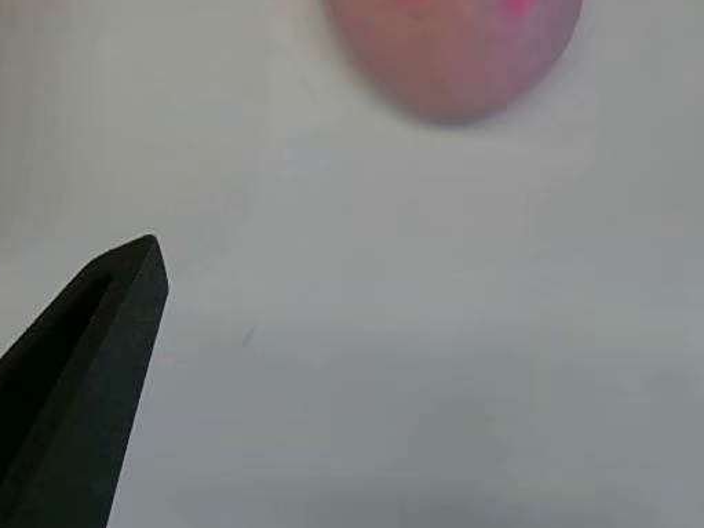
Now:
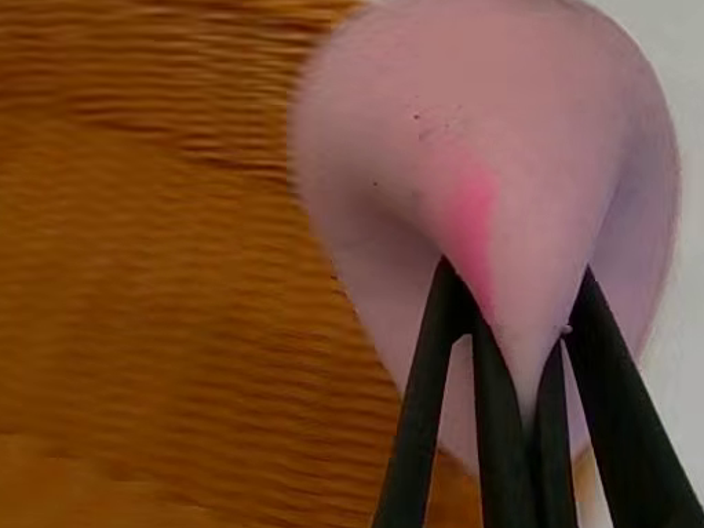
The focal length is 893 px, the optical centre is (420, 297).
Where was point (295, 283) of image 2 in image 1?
out of view
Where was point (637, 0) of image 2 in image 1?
out of view
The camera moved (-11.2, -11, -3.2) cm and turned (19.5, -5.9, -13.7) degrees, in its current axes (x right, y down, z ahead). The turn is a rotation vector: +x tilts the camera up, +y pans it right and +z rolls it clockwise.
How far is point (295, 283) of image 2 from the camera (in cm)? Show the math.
Match in image 1: out of view, so can't triangulate
Depth by eye ~ 32.7 cm
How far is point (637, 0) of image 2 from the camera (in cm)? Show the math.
Match in image 1: out of view, so can't triangulate
Depth by eye ~ 36.9 cm
